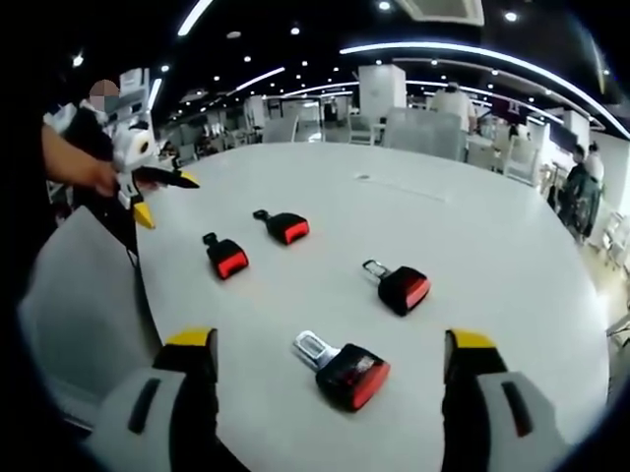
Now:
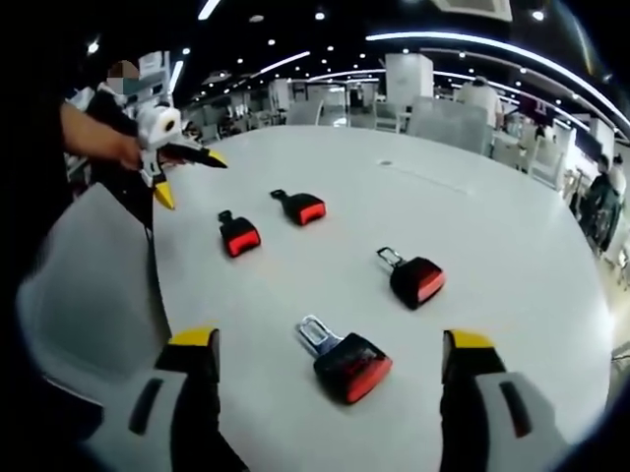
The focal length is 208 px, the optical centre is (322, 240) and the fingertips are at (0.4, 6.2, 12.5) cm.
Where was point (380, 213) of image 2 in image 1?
[361, 227]
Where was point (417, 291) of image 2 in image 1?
[405, 299]
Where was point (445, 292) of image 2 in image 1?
[431, 297]
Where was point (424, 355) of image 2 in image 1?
[419, 359]
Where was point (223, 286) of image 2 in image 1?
[216, 309]
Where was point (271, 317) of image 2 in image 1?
[267, 336]
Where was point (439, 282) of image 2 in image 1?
[425, 289]
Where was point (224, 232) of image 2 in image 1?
[212, 255]
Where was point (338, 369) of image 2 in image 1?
[339, 379]
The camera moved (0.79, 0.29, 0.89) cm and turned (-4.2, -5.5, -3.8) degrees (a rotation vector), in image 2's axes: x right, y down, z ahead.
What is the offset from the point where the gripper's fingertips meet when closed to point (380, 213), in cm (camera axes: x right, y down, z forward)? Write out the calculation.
Match in image 1: (361, 227)
Lens distortion: small
With the camera's turn undone = (361, 227) rotated by (4.2, 5.5, 3.8) degrees = (384, 214)
Parallax in x = 384 - 380 = 4 px, too small to triangulate
Depth ≈ 34.3 cm
Right of the camera ≈ 9.8 cm
Down from the camera ≈ -4.6 cm
Offset = (right, down, depth) - fingertips = (9.8, -4.6, 34.3) - (0.4, 6.2, 12.5) = (9.4, -10.8, 21.8) cm
Would closing now pinch that exact spot? no
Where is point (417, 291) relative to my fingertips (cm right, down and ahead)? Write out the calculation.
Match in image 1: (405, 299)
Lens distortion: small
With the camera's turn undone = (405, 299) rotated by (4.2, 5.5, 3.8) degrees = (423, 291)
Parallax in x = 423 - 417 = 6 px, too small to triangulate
Depth ≈ 18.1 cm
Right of the camera ≈ 9.1 cm
Down from the camera ≈ 4.9 cm
Offset = (right, down, depth) - fingertips = (9.1, 4.9, 18.1) - (0.4, 6.2, 12.5) = (8.7, -1.3, 5.6) cm
Would closing now pinch that exact spot? no
